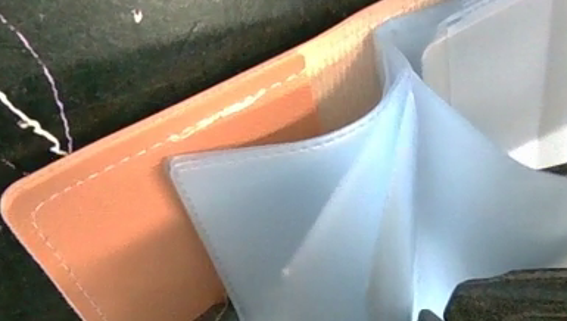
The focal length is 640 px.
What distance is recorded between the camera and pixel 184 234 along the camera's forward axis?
0.430 ft

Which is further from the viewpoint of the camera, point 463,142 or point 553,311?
point 463,142

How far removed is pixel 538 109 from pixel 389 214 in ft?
0.16

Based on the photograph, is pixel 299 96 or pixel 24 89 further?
pixel 299 96

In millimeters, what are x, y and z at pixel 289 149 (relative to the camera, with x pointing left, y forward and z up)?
(-1, 126, 2)

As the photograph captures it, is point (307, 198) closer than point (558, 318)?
No

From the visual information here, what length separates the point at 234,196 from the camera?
0.416 feet

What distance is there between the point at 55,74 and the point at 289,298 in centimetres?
7.4

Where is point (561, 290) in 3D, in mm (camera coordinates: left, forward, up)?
(-48, 105, -22)

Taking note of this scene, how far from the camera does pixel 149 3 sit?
106 mm

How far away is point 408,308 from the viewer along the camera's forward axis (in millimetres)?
159

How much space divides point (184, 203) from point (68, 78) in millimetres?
32

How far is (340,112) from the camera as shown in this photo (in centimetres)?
13.4

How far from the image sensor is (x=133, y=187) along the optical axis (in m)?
0.12

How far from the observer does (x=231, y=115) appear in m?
0.12

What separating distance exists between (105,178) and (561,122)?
0.391 ft

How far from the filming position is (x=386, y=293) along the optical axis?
0.16m

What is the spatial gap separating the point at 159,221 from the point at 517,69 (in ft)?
0.29

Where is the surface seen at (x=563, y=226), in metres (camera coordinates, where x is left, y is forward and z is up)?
(-0.059, 0.129, -0.014)

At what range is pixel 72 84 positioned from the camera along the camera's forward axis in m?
0.11
